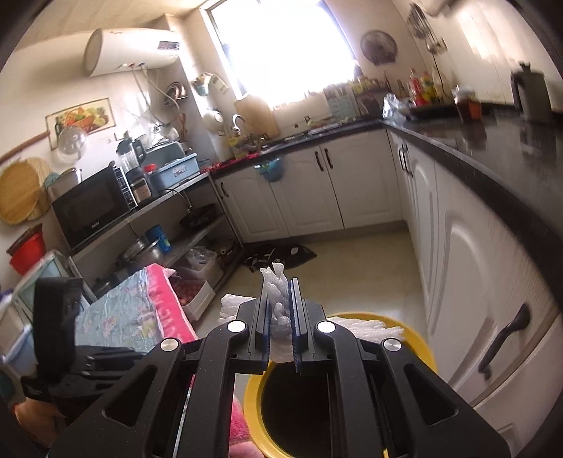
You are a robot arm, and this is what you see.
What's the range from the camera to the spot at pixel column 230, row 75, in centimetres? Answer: About 165.4 centimetres.
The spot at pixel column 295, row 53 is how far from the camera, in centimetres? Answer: The spot at pixel column 295, row 53 sits about 141.6 centimetres away.
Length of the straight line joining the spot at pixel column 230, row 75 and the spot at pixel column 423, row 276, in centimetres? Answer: Best guess: 219.9 centimetres.
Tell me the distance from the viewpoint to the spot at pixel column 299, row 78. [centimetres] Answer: About 152.6 centimetres from the camera.
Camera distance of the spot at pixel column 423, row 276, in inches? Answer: Approximately 27.7 inches.
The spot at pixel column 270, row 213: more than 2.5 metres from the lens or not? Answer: no
